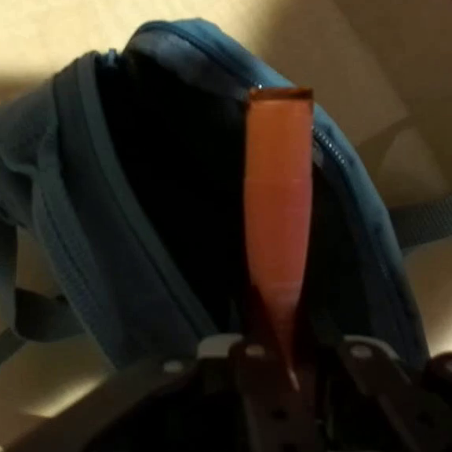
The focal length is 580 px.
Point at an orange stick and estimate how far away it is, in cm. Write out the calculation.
Position in the image: (280, 107)
Edges: (276, 341), (279, 88)
Size in pixels = √((279 - 276)² + (341 - 88)²) = 253 px
Real size ≈ 6.4 cm
Distance from the camera = focal length · real size / size in pixels = 580 · 6.4 / 253 = 14.7 cm
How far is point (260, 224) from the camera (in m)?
0.150
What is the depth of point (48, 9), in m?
0.304
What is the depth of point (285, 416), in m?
0.097
